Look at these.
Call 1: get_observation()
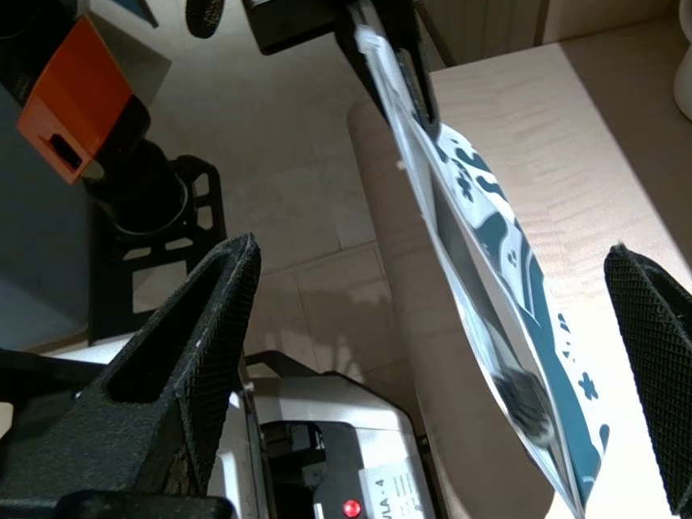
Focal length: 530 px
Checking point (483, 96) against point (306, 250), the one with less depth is point (483, 96).
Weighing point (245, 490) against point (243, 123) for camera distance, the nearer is point (245, 490).
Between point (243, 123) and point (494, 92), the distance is one hundred twenty-nine centimetres.
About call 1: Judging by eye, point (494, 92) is forty-six centimetres from the camera.
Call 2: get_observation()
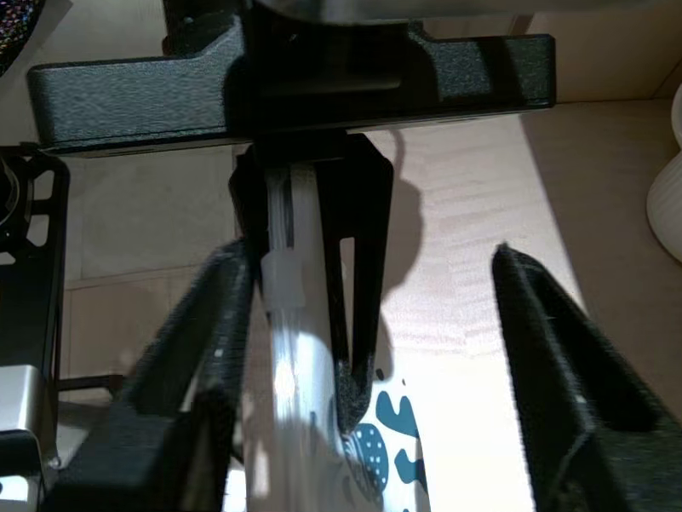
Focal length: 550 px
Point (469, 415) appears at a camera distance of thirty centimetres.
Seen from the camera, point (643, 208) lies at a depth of thirty-seven centimetres.
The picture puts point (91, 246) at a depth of one hundred twenty-two centimetres.
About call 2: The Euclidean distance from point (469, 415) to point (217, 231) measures one hundred two centimetres.
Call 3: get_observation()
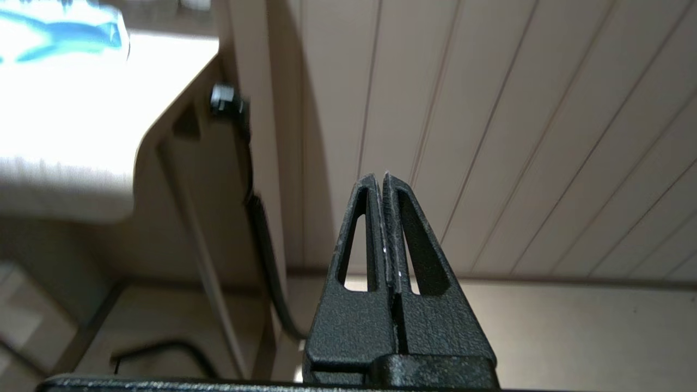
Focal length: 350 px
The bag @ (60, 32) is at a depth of thirty-five centimetres.
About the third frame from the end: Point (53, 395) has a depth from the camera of twenty-seven centimetres.
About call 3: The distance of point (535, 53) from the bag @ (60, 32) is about sixty-seven centimetres.
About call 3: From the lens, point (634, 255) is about one hundred two centimetres away.
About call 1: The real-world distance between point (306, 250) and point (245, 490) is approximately ninety-two centimetres.
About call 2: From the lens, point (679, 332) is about thirty-three centimetres away.
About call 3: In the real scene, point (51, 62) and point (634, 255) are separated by one hundred thirty-six centimetres, point to point.
